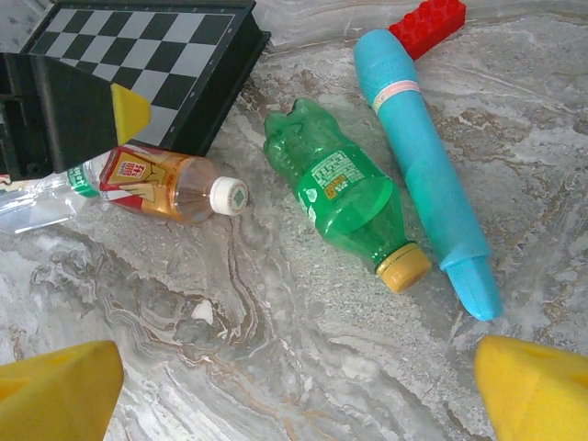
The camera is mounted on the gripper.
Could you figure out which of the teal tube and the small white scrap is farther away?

the small white scrap

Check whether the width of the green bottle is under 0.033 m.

no

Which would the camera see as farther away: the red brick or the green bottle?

the red brick

